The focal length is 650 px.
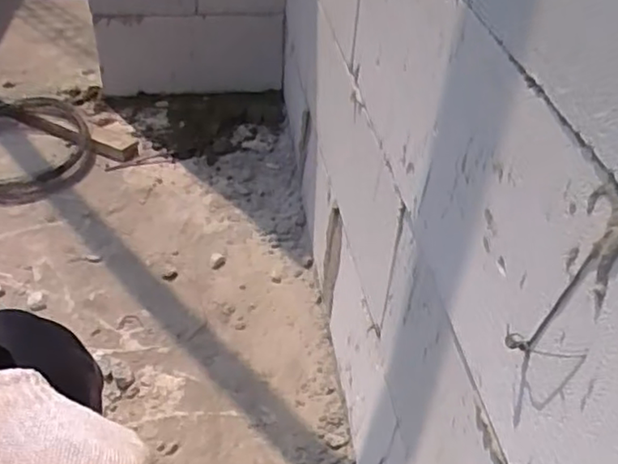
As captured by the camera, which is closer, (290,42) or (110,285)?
(110,285)

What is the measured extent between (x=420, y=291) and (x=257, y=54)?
1.010 meters

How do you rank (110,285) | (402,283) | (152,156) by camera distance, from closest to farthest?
(402,283), (110,285), (152,156)

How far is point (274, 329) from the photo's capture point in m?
1.023

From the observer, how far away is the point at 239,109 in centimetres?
143.9

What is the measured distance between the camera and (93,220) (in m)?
1.151

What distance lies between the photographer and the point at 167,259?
111.1cm

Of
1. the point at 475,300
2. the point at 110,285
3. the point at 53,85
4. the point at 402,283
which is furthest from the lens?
the point at 53,85

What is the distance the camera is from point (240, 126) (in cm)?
142.2

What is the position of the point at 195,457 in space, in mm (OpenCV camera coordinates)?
(-150, 298, 845)

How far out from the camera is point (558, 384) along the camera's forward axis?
334 millimetres

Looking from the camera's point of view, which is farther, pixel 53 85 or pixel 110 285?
pixel 53 85

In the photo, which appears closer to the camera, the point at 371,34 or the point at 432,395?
the point at 432,395

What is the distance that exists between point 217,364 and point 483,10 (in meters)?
0.691

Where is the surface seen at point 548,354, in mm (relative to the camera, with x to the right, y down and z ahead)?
(123, 63, 338)

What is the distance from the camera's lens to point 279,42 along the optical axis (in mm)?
1419

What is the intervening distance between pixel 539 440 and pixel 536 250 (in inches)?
4.13

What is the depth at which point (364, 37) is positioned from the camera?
692 millimetres

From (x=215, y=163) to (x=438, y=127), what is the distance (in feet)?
2.905

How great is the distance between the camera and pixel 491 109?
40.9cm

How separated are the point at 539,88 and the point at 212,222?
35.78 inches

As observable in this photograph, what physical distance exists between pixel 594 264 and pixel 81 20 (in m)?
1.728

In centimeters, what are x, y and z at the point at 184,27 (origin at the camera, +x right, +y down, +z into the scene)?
(-26.9, -44.1, 138.2)
